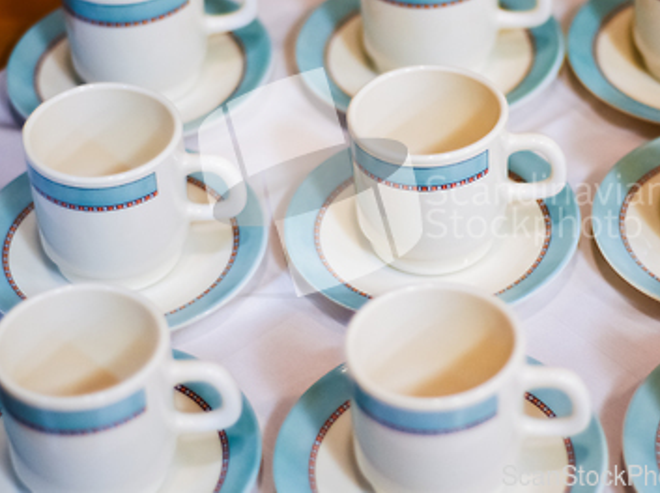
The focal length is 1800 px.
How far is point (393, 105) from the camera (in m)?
0.912
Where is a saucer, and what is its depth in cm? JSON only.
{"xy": [174, 294], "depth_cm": 89.2}
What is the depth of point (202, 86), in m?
1.023
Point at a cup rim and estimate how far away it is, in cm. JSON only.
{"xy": [88, 396], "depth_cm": 73.6}
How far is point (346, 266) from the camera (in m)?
0.899
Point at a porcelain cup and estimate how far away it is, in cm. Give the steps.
Location: (116, 183)
Edge pixels: (62, 94), (169, 269)
Size in pixels = √((169 − 62)² + (269 − 94)²) = 205 px
Actual size ≈ 10.0 cm
Depth = focal length × actual size / size in pixels = 1800 × 10.0 / 205 = 87.8 cm
